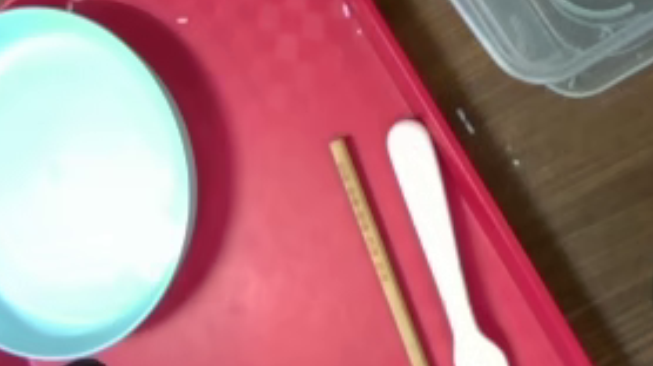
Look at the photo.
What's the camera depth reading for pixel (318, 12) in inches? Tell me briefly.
The scene depth at pixel (318, 12) is 15.0 inches.

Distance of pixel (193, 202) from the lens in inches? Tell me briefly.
The distance from the camera to pixel (193, 202) is 15.8 inches.

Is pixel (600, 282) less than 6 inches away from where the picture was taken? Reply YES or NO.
NO.

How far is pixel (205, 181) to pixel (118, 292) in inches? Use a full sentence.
The segment joining pixel (205, 181) and pixel (118, 292) has a length of 3.1 inches.

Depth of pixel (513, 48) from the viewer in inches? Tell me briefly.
From the lens, pixel (513, 48) is about 12.9 inches away.

